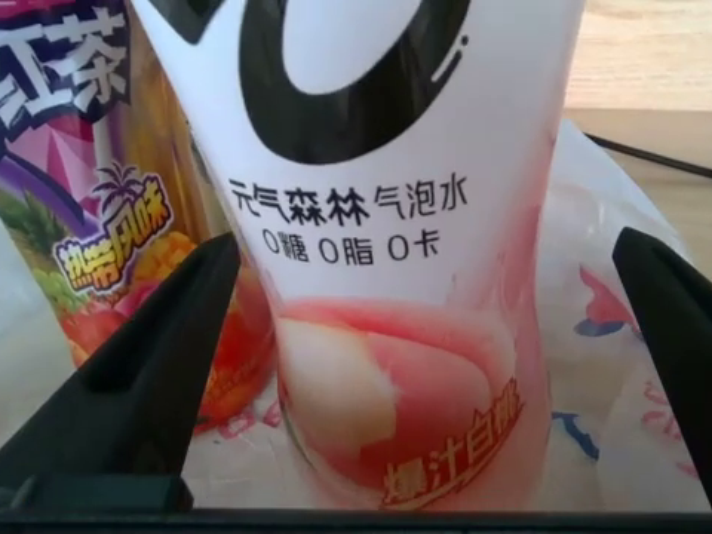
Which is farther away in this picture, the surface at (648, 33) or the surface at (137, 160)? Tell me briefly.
Probably the surface at (648, 33).
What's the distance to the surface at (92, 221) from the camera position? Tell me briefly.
Depth: 126 millimetres.
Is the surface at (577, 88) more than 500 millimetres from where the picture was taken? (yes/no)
No
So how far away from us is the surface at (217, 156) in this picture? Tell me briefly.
Roughly 65 millimetres.
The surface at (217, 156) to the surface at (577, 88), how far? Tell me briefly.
The distance is about 398 millimetres.
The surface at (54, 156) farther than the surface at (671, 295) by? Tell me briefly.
By about 25 millimetres.
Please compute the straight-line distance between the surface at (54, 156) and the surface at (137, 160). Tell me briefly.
It comes to 18 millimetres.
